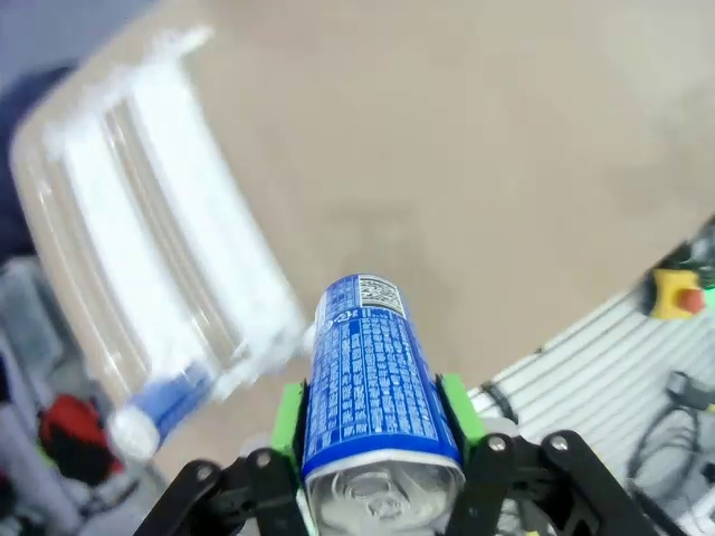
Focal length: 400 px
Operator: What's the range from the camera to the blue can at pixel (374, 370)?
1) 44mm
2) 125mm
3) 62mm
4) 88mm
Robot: 2
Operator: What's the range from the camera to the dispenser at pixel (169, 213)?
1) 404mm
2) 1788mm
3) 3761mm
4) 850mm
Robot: 1
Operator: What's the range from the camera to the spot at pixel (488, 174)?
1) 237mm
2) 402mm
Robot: 2
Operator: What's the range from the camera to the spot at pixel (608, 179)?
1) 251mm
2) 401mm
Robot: 2
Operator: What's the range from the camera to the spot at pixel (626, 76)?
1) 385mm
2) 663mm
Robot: 1
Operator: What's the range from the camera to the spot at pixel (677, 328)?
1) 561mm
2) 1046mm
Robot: 1
